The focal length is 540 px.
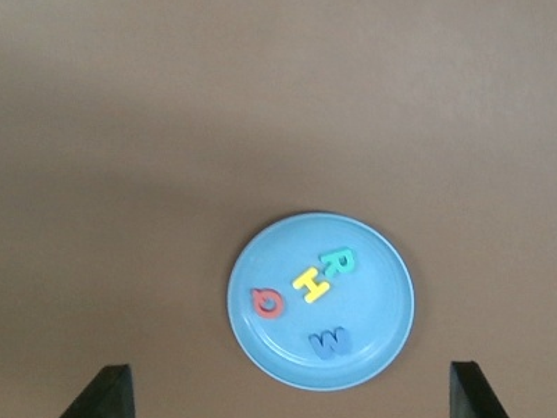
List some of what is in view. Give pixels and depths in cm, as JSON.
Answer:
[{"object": "blue plate", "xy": [374, 306], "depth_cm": 58.4}]

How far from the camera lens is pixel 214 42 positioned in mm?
553

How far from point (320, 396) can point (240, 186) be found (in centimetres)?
25.4

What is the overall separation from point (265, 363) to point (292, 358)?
3.0 cm

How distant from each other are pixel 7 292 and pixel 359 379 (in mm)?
407

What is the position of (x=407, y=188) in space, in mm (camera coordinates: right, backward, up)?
(136, -557, 22)

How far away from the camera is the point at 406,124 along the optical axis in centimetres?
54.4

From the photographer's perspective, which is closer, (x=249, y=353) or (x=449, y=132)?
(x=449, y=132)

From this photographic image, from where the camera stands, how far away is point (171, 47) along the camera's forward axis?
1.840 feet

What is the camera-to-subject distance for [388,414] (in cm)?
61.2

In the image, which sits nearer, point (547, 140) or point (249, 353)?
point (547, 140)

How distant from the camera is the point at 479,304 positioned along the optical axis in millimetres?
571

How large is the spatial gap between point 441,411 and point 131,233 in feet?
1.30

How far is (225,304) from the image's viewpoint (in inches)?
24.09

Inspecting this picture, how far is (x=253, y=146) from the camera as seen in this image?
57.1cm

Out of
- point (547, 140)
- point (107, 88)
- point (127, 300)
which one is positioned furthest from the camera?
point (127, 300)

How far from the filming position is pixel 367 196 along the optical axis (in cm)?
56.5

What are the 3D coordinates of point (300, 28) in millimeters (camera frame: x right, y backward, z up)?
(23, -539, 185)
